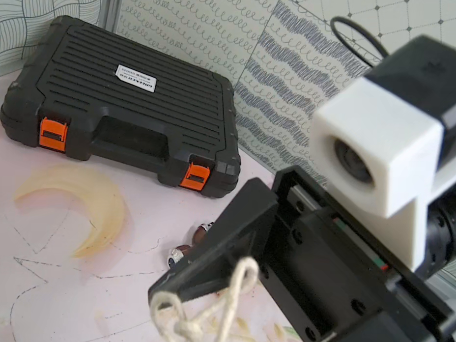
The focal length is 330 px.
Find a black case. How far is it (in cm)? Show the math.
Pixel: (166, 129)
Opposite edges: (20, 72), (236, 135)
Size in pixels = √((236 − 20)² + (135 − 72)²) = 225 px
Physical size ≈ 35.5 cm
Distance = focal length × physical size / size in pixels = 330 × 35.5 / 225 = 52.1 cm
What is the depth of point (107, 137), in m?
0.527
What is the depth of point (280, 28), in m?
0.629
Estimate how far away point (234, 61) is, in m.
0.708
